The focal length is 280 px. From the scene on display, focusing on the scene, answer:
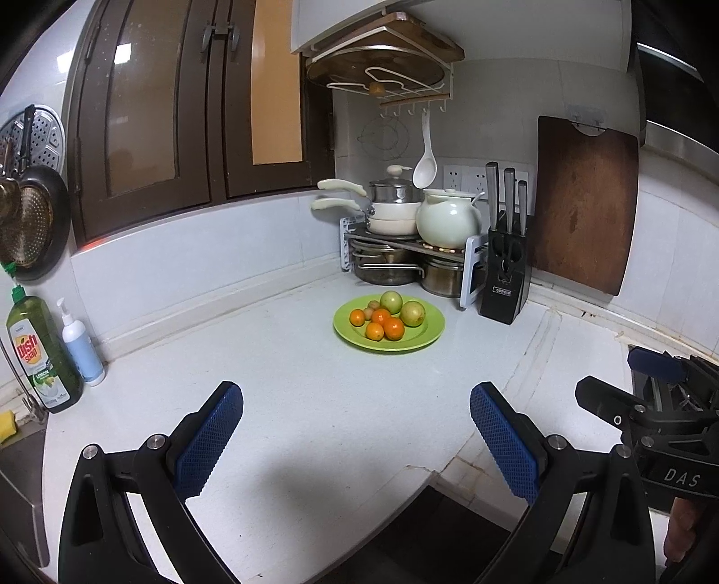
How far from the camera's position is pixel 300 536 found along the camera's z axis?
0.648 ft

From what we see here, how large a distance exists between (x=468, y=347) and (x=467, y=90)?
26.92 inches

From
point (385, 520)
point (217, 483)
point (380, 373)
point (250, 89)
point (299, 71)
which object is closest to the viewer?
point (385, 520)

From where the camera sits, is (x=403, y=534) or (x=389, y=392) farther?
(x=389, y=392)

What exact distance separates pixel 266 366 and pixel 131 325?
1.176 ft

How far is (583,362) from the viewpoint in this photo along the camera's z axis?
0.398 meters

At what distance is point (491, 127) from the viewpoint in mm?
556

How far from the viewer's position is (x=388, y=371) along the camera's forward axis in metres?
0.434

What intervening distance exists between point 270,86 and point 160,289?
0.616 m

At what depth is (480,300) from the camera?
2.147 feet

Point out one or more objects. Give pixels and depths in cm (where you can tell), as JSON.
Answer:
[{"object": "white teapot", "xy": [447, 223], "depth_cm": 55.6}, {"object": "pot rack", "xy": [468, 267], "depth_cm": 54.6}, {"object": "wooden cutting board", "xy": [584, 202]}, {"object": "green plate", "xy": [427, 335], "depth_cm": 49.7}, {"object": "black knife block", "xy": [506, 279], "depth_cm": 52.3}, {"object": "pump bottle", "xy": [81, 346]}]

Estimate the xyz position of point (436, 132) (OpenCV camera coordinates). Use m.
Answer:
(0.234, -0.505, 0.674)

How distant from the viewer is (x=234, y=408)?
9.9cm

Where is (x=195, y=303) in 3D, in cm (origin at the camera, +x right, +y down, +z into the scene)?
(-37.9, -0.3, 57.5)

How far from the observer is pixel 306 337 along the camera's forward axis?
532 mm

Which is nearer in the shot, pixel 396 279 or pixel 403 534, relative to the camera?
pixel 403 534

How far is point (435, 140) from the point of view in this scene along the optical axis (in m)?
0.689

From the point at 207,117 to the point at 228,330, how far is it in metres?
0.527
